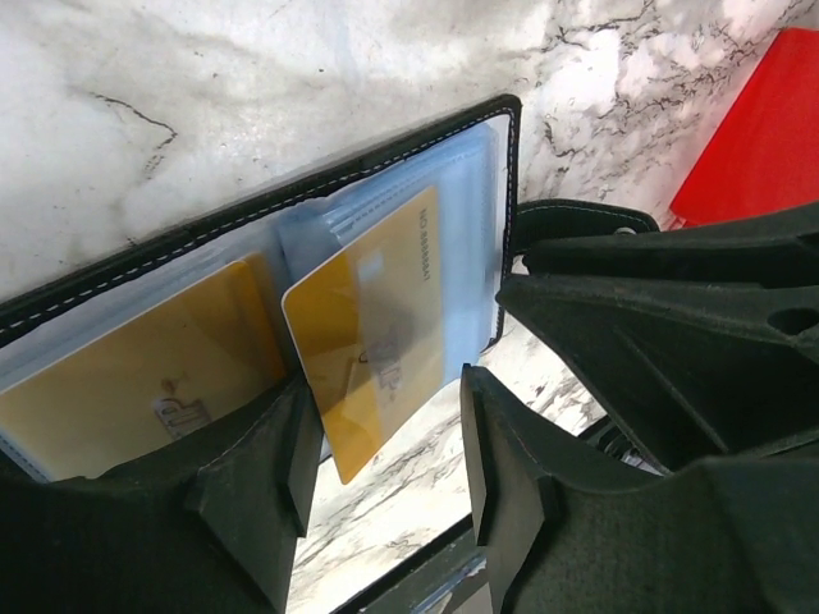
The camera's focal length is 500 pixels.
> What's the horizontal offset of the card near (197, 357) from the tool tip in this view? Tell me briefly.
Roughly 4.3cm left.
> From the camera, how far is the card near (197, 357)? Answer in a sentence.
It's about 11.4cm away.
